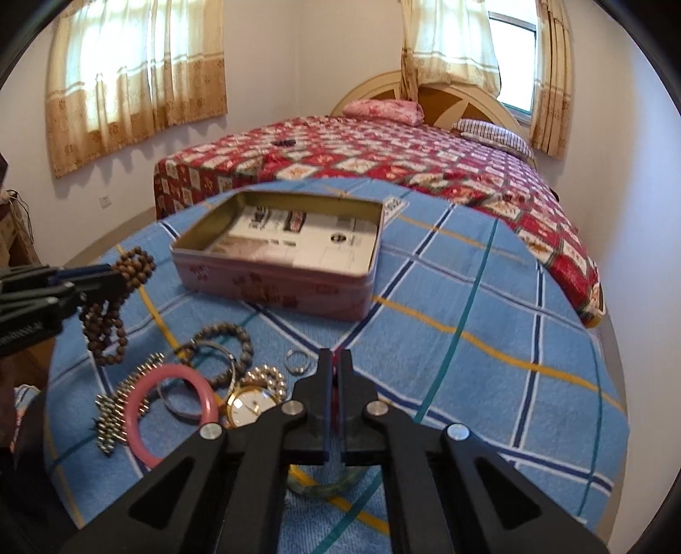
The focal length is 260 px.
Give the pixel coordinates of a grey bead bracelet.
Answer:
(230,337)

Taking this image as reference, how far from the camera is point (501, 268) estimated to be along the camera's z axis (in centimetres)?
26.0

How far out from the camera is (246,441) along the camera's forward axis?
0.06 metres

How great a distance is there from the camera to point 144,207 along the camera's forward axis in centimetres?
157.2

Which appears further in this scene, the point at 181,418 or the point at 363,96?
the point at 363,96

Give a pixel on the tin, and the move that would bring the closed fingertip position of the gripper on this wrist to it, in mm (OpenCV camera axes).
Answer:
(273, 290), offset (-51, -37, 84)

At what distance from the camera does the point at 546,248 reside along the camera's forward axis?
33.6 cm

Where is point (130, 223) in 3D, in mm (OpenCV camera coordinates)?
(-1547, -514, 1501)

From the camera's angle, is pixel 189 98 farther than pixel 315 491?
Yes

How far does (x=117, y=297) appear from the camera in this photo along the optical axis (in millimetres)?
137

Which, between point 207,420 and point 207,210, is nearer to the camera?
point 207,420

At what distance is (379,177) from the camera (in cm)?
50.5

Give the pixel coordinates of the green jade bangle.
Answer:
(328,488)

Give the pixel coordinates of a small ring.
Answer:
[296,362]

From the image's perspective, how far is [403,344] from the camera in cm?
19.6

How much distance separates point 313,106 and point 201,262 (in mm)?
2800

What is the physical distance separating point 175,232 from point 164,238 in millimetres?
18

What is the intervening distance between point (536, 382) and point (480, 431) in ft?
0.23

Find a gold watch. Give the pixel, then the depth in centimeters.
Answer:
(247, 407), 14.0 centimeters

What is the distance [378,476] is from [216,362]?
14.1 cm

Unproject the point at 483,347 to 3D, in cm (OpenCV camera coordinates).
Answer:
(12.5, 4.7, 18.6)

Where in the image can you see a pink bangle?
(141,409)

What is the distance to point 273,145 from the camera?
0.82 metres
